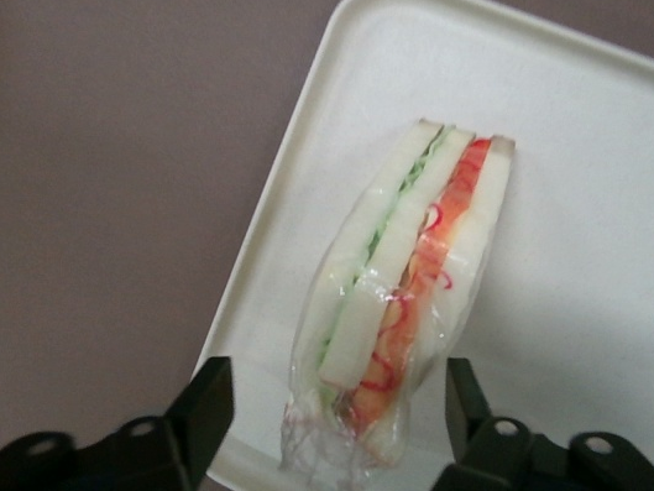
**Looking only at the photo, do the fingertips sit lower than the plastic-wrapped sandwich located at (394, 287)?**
yes

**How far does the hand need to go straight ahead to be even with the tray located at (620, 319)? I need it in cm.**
around 5.4 cm

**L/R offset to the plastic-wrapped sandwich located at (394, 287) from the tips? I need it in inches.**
0.7 in to the right

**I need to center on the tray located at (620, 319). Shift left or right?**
right

